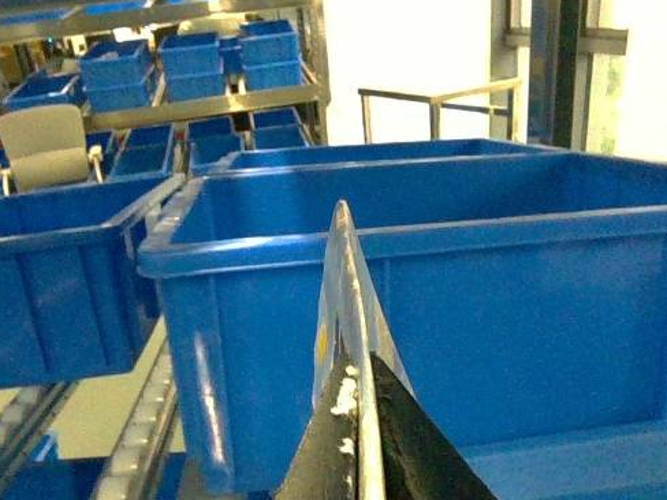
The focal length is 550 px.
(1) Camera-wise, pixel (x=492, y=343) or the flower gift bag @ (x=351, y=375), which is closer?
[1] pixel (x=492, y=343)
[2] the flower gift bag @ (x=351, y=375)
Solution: 2
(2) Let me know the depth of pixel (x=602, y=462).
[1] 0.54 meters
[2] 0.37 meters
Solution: 2
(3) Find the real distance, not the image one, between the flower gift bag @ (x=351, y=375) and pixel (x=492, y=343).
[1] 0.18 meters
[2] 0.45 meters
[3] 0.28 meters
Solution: 3
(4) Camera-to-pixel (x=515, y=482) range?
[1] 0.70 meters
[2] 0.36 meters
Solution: 2
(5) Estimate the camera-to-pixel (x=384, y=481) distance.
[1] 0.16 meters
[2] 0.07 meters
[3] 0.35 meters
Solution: 2
